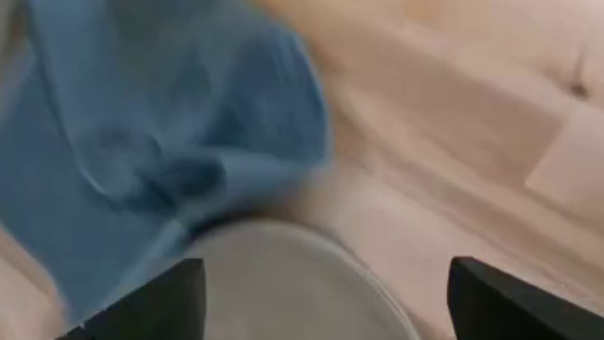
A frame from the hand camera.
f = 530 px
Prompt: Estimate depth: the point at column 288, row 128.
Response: 28.0 centimeters.

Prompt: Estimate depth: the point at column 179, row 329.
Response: 8.4 centimeters.

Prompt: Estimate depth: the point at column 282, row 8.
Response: 29.9 centimeters.

